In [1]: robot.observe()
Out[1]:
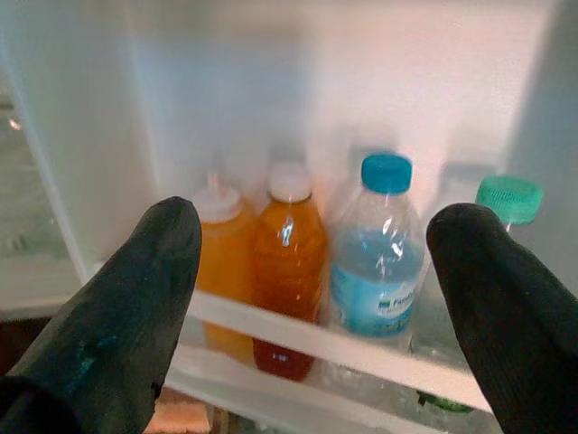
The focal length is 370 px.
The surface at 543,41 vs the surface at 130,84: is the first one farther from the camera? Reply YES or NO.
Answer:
NO
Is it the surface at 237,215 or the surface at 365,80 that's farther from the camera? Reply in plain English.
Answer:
The surface at 237,215 sits farther back.
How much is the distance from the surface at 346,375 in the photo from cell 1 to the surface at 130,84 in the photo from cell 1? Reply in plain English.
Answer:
Estimated: 26.2cm.
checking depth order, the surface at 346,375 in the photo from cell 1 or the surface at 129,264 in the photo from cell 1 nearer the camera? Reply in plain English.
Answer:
That's the surface at 129,264 in the photo from cell 1.
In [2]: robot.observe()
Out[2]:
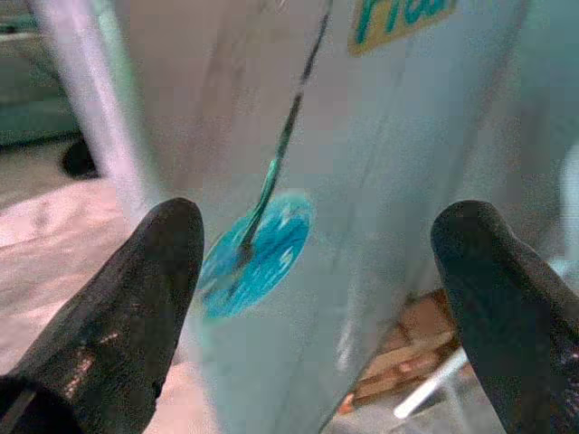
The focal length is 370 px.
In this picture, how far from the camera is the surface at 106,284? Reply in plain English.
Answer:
The camera is 6.6cm from the surface at 106,284.
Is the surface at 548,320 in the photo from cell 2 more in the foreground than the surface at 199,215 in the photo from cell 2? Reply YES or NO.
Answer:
YES
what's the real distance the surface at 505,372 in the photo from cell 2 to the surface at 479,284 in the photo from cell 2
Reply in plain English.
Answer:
~1.8cm
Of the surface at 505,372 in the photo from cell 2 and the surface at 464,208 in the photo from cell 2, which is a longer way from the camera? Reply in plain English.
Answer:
The surface at 464,208 in the photo from cell 2, I'd say.
